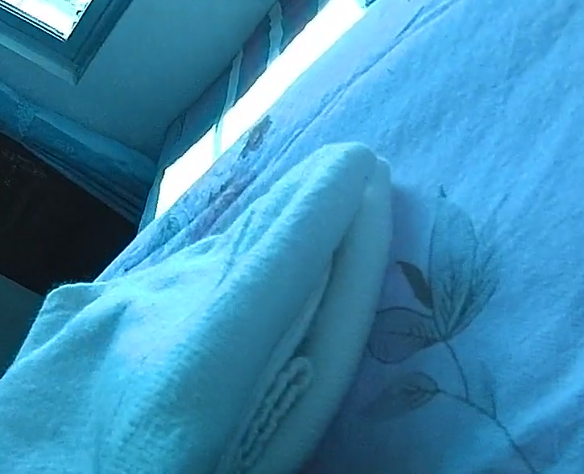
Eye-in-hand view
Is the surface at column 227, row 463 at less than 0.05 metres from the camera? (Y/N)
N.
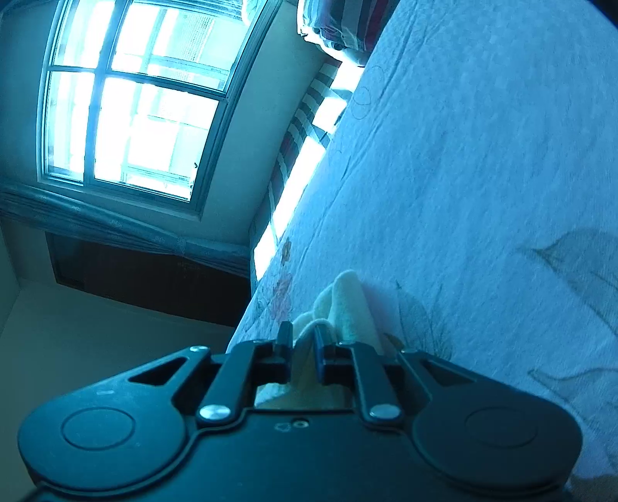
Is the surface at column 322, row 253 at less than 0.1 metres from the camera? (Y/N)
N.
